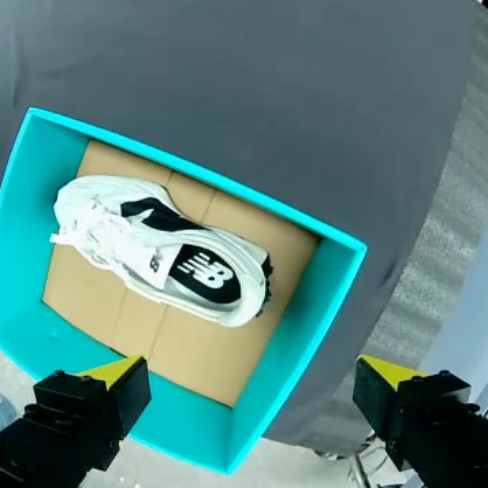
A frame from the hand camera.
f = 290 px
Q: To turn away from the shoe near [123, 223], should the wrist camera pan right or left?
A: Right.
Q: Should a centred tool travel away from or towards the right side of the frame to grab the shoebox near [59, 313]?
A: Away from.
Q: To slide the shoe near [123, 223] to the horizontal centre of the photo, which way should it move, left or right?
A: Right.
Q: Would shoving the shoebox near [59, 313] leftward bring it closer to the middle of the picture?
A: No.
